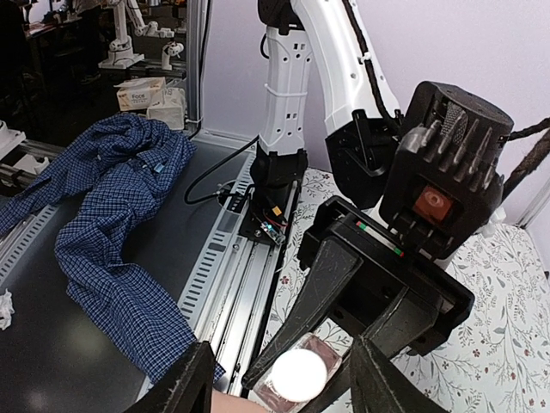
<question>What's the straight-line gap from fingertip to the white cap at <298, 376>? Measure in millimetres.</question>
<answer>Approximately 23 millimetres.</answer>
